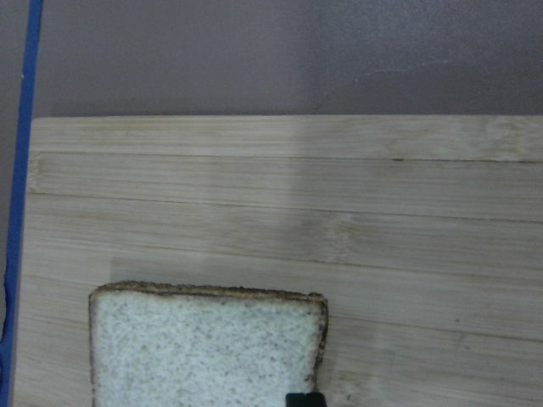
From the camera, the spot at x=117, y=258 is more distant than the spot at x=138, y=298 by 33 millimetres.
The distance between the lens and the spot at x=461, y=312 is 155 millimetres.
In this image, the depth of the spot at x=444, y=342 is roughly 156 millimetres.
